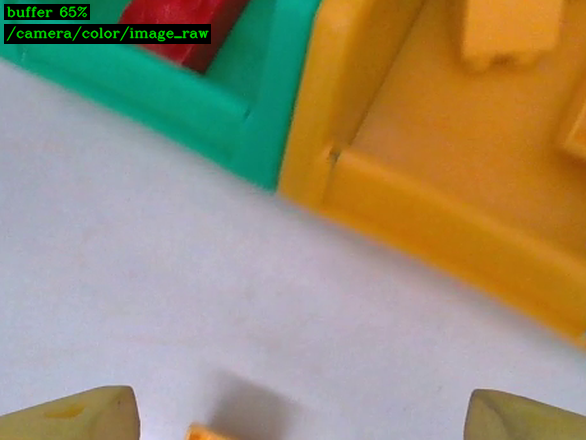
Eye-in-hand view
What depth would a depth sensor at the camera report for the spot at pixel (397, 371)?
184 mm
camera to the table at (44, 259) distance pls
207 mm
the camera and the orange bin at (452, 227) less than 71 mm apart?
No
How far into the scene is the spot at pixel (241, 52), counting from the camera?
202 mm
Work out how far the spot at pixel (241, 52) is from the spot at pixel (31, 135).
97 mm
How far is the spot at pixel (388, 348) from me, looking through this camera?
185 mm
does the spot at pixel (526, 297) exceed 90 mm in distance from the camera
Yes
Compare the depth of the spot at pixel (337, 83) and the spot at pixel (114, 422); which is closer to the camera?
The spot at pixel (114, 422)
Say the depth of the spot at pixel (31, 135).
214 mm
